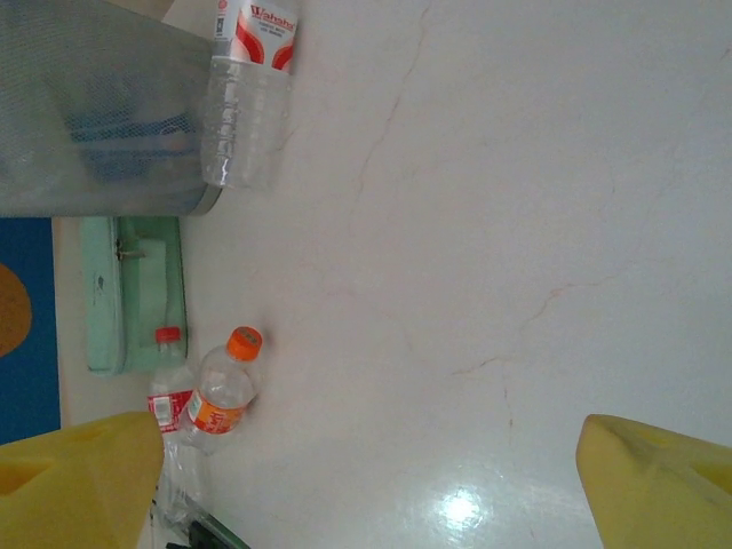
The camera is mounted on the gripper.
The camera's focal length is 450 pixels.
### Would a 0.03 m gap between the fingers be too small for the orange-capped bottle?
yes

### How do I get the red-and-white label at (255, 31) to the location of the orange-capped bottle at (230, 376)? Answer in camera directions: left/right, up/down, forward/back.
0.041 m to the left, 0.294 m down, 0.071 m forward

